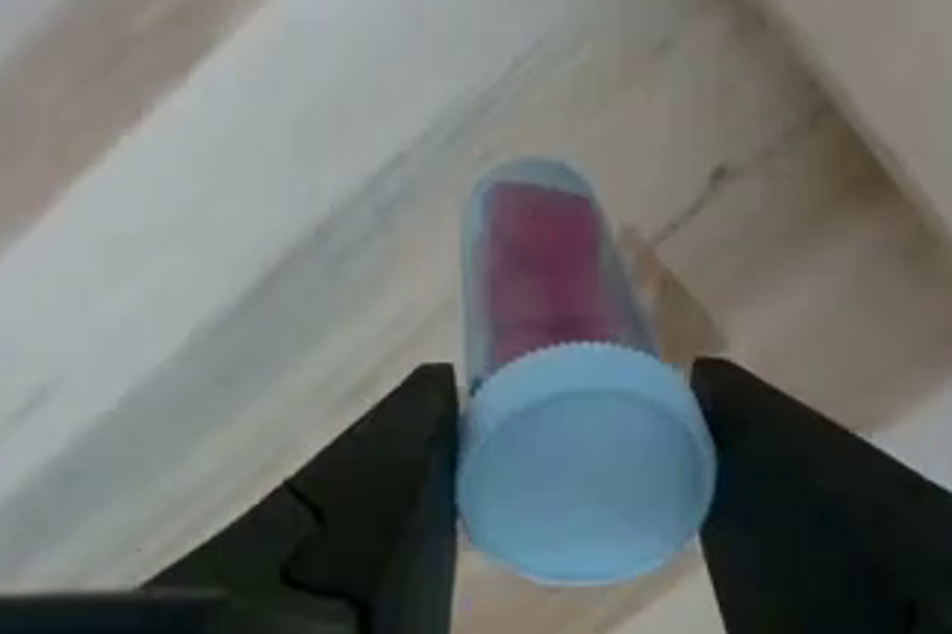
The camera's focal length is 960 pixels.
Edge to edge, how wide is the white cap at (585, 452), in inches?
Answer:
0.9
